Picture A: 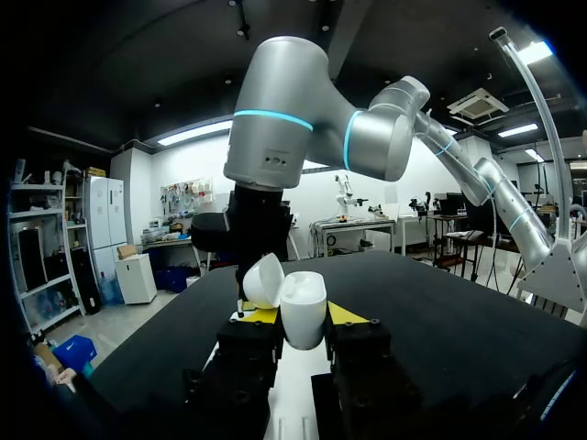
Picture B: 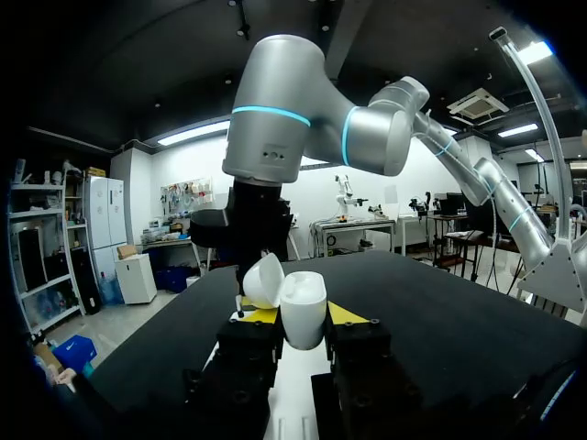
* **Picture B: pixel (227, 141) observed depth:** 0.2 meters
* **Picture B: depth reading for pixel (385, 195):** 2.9 meters
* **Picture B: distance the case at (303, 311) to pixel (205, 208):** 3.3 meters
